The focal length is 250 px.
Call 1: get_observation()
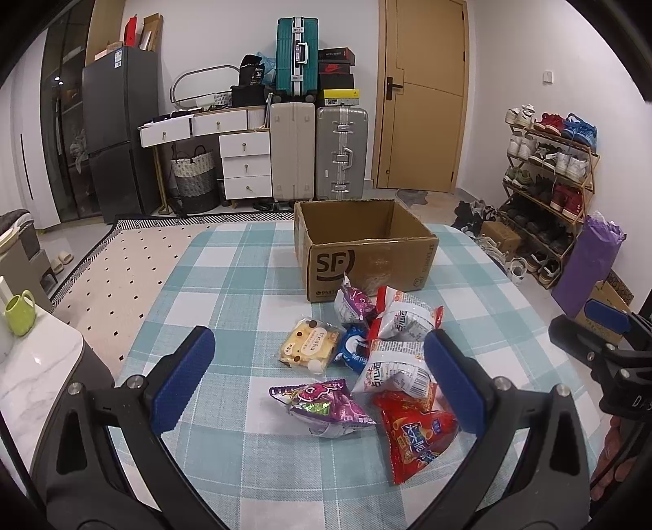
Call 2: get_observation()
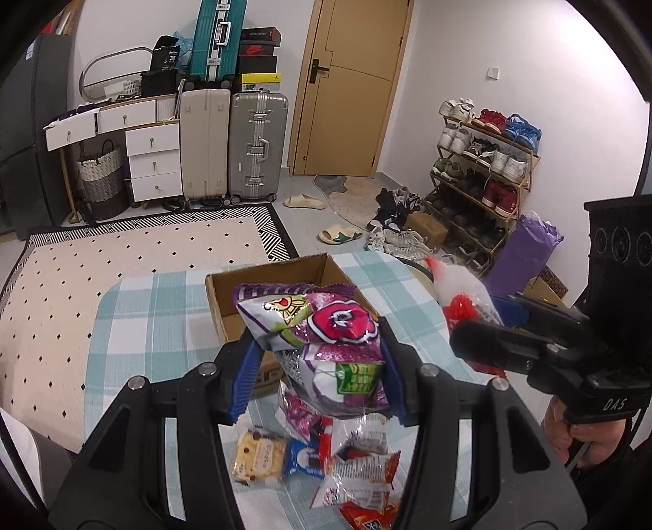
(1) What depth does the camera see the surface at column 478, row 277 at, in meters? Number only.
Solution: 1.44
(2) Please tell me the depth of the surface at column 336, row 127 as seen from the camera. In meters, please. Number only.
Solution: 2.15
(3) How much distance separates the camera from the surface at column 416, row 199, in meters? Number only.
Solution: 1.98
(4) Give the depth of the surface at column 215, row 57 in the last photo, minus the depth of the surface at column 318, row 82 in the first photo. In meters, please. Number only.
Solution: -0.46
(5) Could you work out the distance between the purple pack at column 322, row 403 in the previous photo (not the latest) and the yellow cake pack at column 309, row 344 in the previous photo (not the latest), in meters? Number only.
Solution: 0.10
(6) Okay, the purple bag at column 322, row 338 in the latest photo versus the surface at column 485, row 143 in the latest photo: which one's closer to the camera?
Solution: purple bag at column 322, row 338 in the latest photo
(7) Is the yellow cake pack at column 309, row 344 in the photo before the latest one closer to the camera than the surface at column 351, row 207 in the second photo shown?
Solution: yes
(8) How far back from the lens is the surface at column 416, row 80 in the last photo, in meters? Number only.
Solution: 1.91
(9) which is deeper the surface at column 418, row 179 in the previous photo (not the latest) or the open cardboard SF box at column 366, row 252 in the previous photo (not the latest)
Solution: surface at column 418, row 179 in the previous photo (not the latest)
